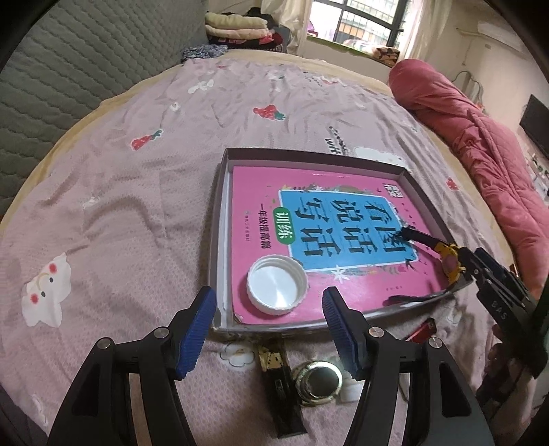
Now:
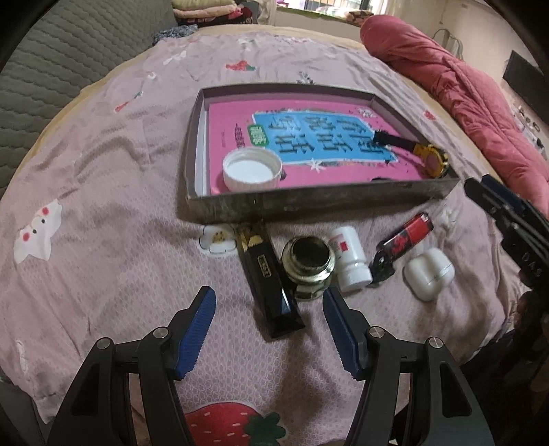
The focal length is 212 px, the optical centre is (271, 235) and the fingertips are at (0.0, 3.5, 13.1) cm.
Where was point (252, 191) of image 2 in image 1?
[276, 324]
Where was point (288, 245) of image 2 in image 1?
[304, 371]
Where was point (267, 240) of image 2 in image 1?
[284, 364]
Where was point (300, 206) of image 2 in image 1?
[318, 330]
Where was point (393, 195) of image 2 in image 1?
[405, 309]
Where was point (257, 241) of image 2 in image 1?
[276, 366]
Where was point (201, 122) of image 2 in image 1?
[223, 196]
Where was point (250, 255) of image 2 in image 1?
[268, 376]
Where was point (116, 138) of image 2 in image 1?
[130, 197]
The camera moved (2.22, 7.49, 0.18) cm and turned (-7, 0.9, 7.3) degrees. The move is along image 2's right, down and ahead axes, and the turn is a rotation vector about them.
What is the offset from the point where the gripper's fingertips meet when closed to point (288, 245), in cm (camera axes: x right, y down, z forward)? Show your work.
Match in image 1: (304, 371)
Lens distortion: too large to triangulate
Depth by eye ≈ 14.1 cm
Right of the camera = (x − centre x) × depth / focal length = (288 − 271) × 14.1 / 212 = 1.1 cm
Down from the camera = (y − centre y) × depth / focal length = (245 − 235) × 14.1 / 212 = 0.7 cm
Offset = (right, down, depth) − fingertips = (1.1, 0.7, 14.1) − (0.0, 3.5, 13.1) = (1.1, -2.8, 1.0) cm
Between the fingers? no
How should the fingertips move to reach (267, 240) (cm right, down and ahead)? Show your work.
Match in image 1: (284, 364)
Lens distortion: too large to triangulate
Depth by eye ≈ 15.4 cm
Right of the camera = (x − centre x) × depth / focal length = (267 − 271) × 15.4 / 212 = -0.3 cm
Down from the camera = (y − centre y) × depth / focal length = (240 − 235) × 15.4 / 212 = 0.4 cm
Offset = (right, down, depth) − fingertips = (-0.3, 0.4, 15.4) − (0.0, 3.5, 13.1) = (-0.3, -3.1, 2.3) cm
Between the fingers? no
